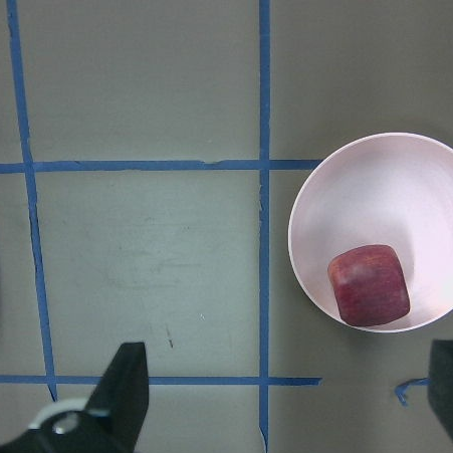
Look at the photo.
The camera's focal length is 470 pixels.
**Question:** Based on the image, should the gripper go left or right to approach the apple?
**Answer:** right

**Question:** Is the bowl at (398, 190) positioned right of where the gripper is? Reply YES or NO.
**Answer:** YES

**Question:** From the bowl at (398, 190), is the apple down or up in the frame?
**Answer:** down

